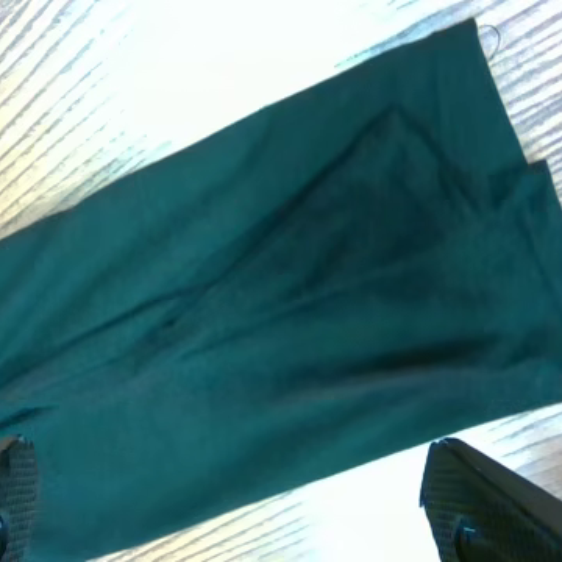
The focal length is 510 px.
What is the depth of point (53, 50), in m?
0.257
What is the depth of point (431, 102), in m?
0.231
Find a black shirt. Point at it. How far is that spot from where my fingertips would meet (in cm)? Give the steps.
Where the fingertips would meet: at (228, 465), depth ≈ 9.5 cm
Black shirt: at (250, 313), depth ≈ 27.8 cm
Ahead = object depth - fingertip depth = 27.8 - 9.5 = 18.3 cm
Right of the fingertips ≈ 1.2 cm
Down from the fingertips ≈ -1.6 cm
Straight-line distance = sqrt(ahead^2 + right^2 + down^2) = sqrt(18.3^2 + 1.2^2 + (-1.6)^2) = 18.4 cm
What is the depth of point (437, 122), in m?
0.233
